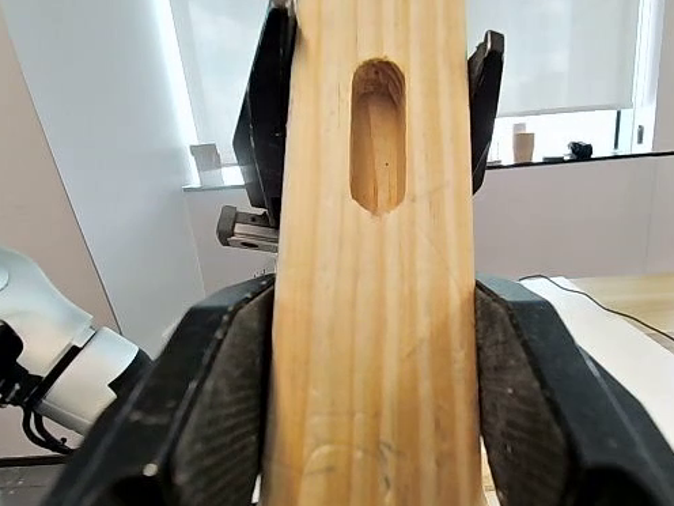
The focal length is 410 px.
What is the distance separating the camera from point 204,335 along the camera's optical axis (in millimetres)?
68

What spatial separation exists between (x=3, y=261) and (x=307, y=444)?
333 millimetres

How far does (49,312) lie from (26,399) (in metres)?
0.06

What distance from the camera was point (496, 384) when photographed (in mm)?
70

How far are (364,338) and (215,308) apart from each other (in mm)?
28

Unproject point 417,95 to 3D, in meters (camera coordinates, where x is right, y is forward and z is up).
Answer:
(0.019, 0.095, 0.036)

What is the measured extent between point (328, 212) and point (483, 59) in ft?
0.18

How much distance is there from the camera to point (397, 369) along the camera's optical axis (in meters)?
0.08

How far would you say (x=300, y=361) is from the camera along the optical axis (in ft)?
0.26

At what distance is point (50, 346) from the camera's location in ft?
1.01

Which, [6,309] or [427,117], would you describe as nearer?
[427,117]

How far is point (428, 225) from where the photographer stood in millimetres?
86

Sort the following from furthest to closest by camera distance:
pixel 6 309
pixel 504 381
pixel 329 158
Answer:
pixel 6 309 > pixel 329 158 > pixel 504 381

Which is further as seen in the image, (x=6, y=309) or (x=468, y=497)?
(x=6, y=309)

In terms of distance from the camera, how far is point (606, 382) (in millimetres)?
55

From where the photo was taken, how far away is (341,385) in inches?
3.06

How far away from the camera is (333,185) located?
90mm

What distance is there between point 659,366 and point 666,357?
3.9 centimetres

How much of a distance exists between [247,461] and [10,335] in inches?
12.12

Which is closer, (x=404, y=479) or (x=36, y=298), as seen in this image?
(x=404, y=479)

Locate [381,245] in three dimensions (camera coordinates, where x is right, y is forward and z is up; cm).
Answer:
(0.9, 8.5, 0.2)

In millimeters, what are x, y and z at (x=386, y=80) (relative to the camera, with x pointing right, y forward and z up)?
(12, 102, 42)

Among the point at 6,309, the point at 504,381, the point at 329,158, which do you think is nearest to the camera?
the point at 504,381
